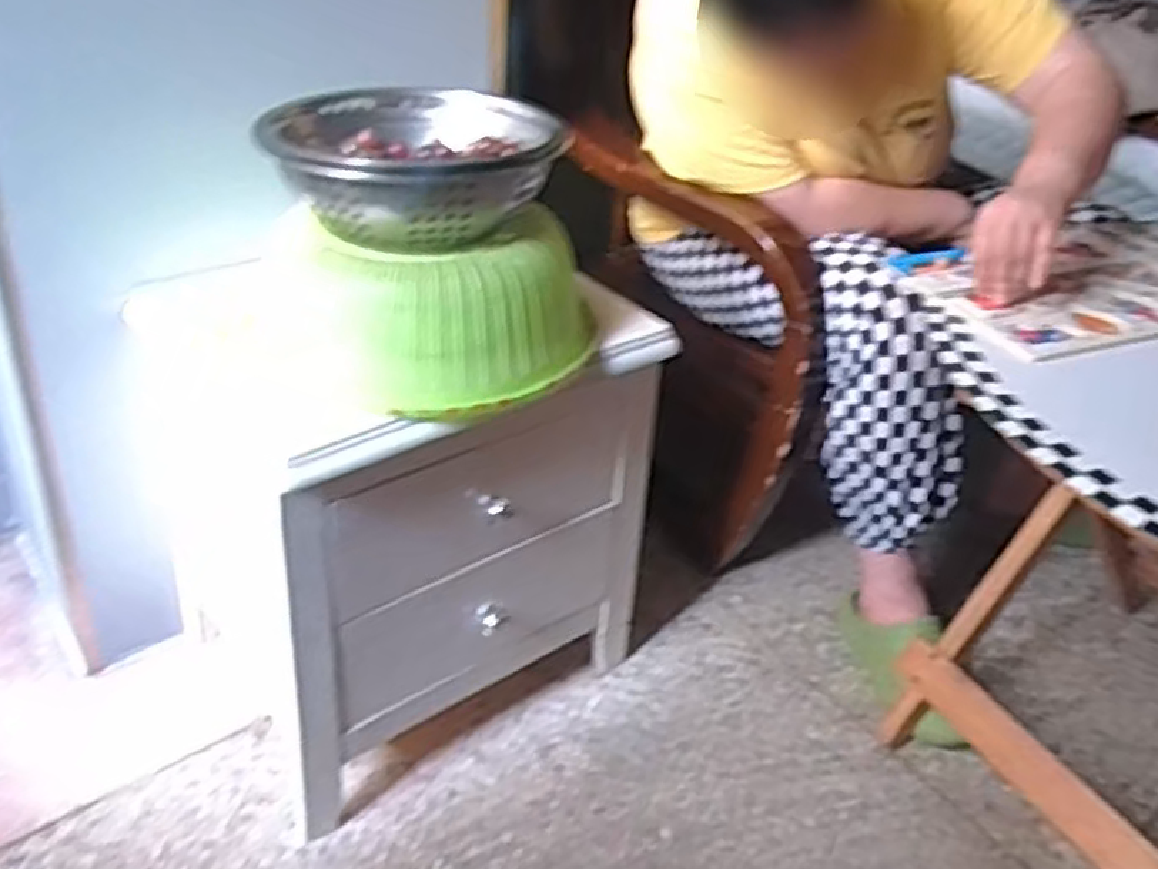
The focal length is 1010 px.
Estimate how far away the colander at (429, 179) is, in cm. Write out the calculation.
Edges: (252, 139), (570, 139)
Real size ≈ 30.5 cm
Size in the image = 570 - 252 = 318 px
Depth = focal length · real size / size in the image = 1010 · 30.5 / 318 = 96.9 cm
